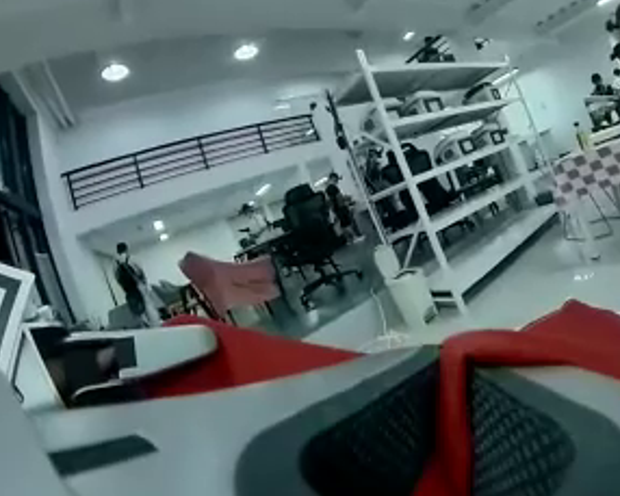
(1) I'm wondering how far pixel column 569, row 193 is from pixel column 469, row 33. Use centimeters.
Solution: 282.6
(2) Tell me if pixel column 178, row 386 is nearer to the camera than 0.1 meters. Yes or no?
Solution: no
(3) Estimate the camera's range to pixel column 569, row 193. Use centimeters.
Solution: 163.2
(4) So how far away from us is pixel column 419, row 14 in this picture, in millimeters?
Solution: 2918
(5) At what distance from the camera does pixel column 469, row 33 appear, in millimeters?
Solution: 3147
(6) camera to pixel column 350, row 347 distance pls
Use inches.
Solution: 96.1
